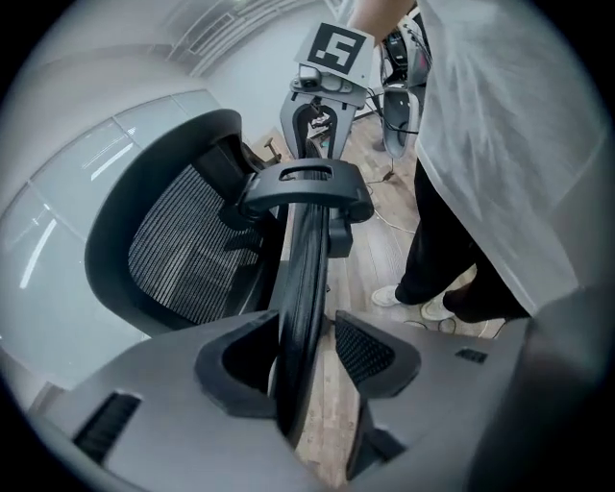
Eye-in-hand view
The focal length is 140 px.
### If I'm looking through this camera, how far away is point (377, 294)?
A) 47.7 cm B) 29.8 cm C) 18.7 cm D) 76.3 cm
D

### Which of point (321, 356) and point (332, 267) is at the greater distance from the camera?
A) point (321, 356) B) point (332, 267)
B

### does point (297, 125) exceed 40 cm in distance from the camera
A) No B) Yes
A

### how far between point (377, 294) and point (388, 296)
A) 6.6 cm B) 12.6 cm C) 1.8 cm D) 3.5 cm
A

